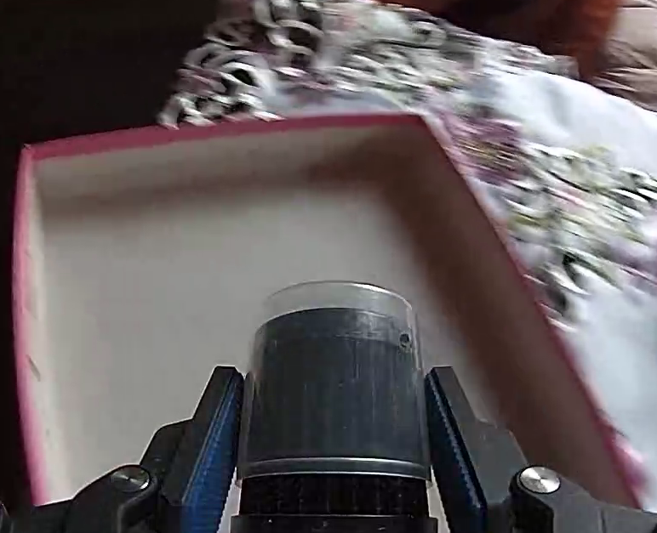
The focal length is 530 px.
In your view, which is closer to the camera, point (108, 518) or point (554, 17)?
point (108, 518)

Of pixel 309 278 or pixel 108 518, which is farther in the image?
pixel 309 278

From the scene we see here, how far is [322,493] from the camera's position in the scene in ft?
0.284

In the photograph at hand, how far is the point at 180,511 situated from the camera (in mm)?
70

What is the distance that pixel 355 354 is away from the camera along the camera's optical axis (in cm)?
10.7

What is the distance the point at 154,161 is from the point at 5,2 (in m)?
0.231

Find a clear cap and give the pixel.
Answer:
(334, 379)

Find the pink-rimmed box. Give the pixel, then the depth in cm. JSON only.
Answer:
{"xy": [191, 242], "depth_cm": 21.2}

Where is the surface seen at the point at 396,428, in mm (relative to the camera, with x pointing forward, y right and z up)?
(96, 13, -31)

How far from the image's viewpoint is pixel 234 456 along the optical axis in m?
0.102

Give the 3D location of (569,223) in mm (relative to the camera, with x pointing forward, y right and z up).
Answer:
(280, 139, 24)

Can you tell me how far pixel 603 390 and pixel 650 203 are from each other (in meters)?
0.178

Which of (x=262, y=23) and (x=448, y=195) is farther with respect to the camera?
(x=262, y=23)

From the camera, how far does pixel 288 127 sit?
0.744 feet

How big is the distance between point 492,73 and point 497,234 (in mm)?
199

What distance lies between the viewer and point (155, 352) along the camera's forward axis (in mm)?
183

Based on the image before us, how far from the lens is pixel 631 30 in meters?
0.575

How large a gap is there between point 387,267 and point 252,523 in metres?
0.154

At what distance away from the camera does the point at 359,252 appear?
22.9cm
